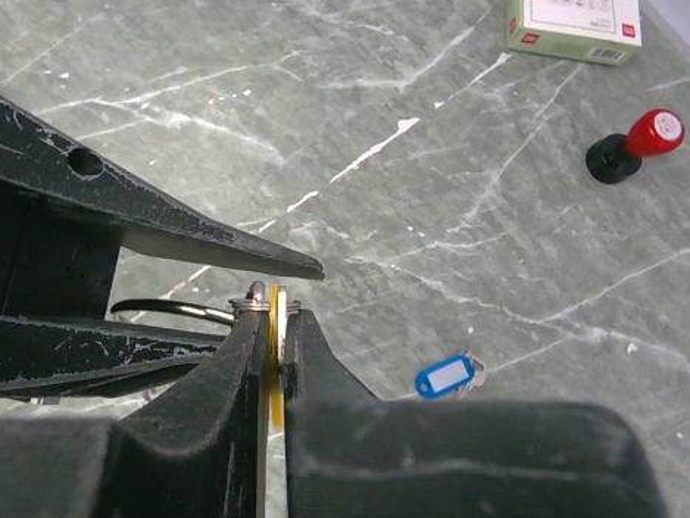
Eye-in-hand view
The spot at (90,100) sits 43.9 cm from the camera.
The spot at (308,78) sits 48.3 cm from the camera.
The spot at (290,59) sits 48.4 cm from the camera.
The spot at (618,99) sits 54.7 cm from the camera.
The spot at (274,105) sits 47.1 cm from the camera.
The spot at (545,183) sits 50.9 cm from the camera.
